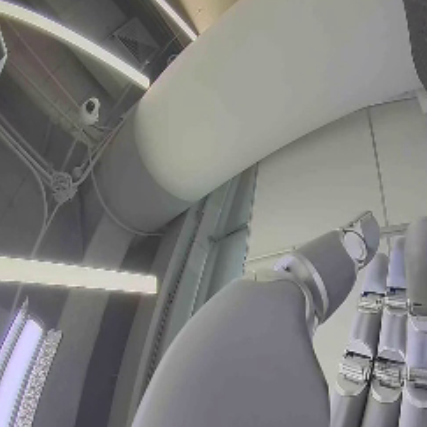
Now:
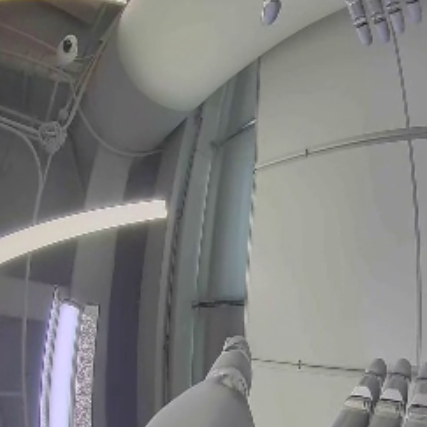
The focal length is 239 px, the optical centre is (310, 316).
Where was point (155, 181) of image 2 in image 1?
[151, 262]
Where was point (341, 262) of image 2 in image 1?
[322, 355]
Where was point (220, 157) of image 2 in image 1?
[216, 251]
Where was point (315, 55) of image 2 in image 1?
[307, 163]
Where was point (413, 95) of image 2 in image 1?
[393, 197]
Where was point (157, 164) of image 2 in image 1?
[156, 246]
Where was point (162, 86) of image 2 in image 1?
[169, 172]
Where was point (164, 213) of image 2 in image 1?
[155, 289]
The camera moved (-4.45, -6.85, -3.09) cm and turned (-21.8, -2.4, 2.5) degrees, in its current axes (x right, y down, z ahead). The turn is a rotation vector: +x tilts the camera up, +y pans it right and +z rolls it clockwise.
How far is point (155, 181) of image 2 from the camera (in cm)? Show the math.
Same point in image 1: (151, 262)
Lens distortion: too large to triangulate
Depth by eye ≈ 157.5 cm
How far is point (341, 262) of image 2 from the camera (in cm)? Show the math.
Same point in image 1: (322, 355)
Lens distortion: too large to triangulate
Depth by eye ≈ 101.9 cm
